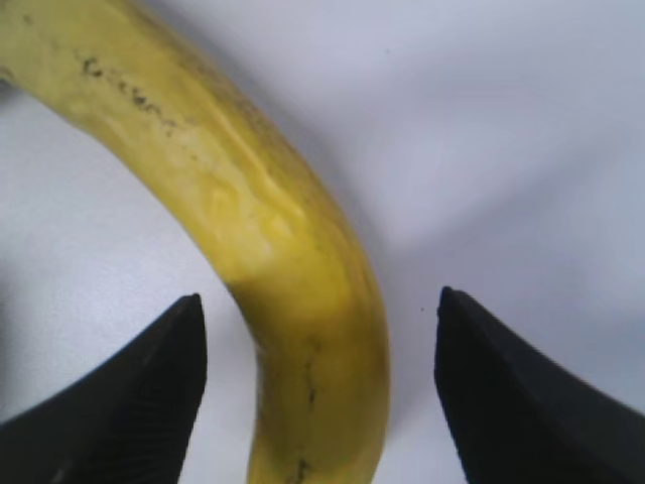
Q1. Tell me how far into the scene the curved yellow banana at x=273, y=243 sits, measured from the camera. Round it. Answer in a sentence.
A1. The distance from the camera to the curved yellow banana at x=273, y=243 comes out to 11 centimeters.

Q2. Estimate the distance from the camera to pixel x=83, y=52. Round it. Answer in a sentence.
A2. The estimated depth of pixel x=83, y=52 from the camera is 11 centimeters.

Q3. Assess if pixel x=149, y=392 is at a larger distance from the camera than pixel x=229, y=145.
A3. No

